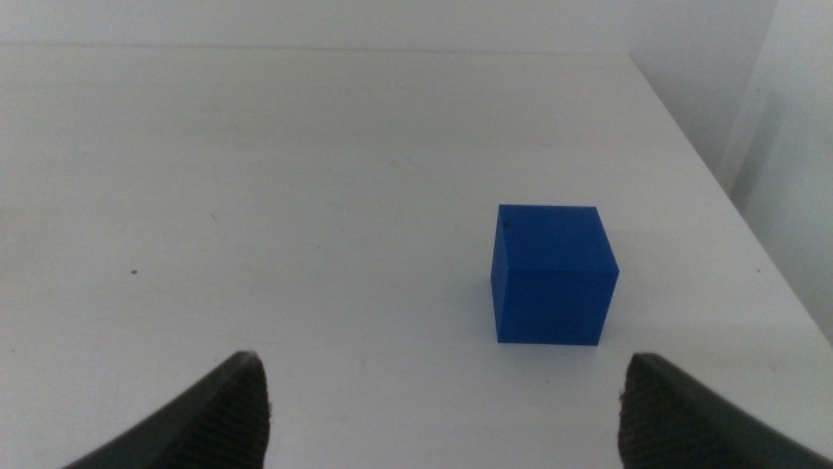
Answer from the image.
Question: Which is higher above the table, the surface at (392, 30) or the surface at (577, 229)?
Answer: The surface at (577, 229) is higher.

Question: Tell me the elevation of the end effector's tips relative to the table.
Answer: I'd estimate 13.7 cm.

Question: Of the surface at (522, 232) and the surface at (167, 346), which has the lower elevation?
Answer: The surface at (167, 346) is lower.

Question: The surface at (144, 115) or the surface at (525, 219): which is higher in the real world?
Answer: It's the surface at (525, 219).

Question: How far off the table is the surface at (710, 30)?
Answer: Its height is 2.8 cm.

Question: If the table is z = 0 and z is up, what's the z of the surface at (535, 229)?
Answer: It's 5.5 cm up.

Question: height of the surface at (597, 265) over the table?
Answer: Its height is 5.5 cm.

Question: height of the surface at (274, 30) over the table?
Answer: It's 1.8 cm up.

